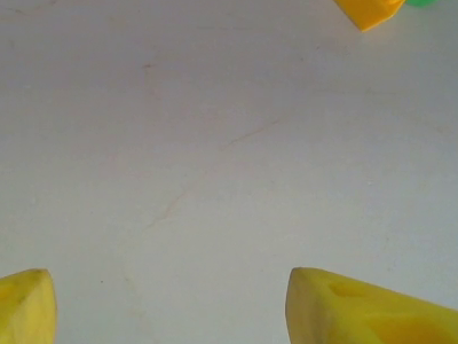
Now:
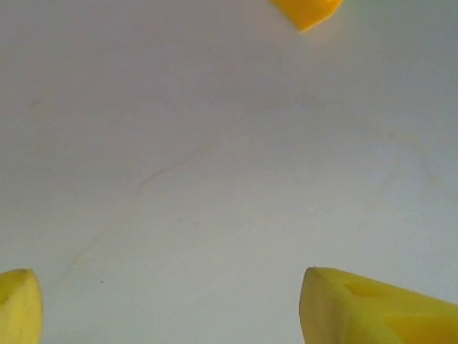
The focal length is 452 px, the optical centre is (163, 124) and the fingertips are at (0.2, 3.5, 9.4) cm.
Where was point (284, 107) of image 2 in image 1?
[346, 95]
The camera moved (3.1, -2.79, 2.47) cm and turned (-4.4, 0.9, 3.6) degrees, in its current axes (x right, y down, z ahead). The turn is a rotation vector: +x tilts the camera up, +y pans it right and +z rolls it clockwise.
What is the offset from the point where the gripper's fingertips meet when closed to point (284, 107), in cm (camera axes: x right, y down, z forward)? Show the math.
In image 1: (346, 95)
Lens distortion: small
Without the rotation = (346, 95) rotated by (4.4, -0.9, -3.6) degrees = (336, 49)
Shift in y = 49 - 107 = -58 px
Pixels from centre = 49 - 124 = -75 px
Depth = (focal length * move down - pixels from centre * move ahead) / shift = (452 * (-2.79) - (-75) * 2.47) / (-58) = (-1261.08 - (-185.25)) / (-58) = -1075.83 / (-58) = 18.5 cm
Right of the camera = (x - centre x) * depth / focal length = (284 - 163) * 18.5 / 452 = 5.0 cm
Down from the camera = (y - centre y) * depth / focal length = (107 - 124) * 18.5 / 452 = -0.7 cm
Offset = (right, down, depth) - fingertips = (5.0, -0.7, 18.5) - (0.2, 3.5, 9.4) = (4.8, -4.2, 9.1) cm
If I closed now, would that point be between the fingertips? no
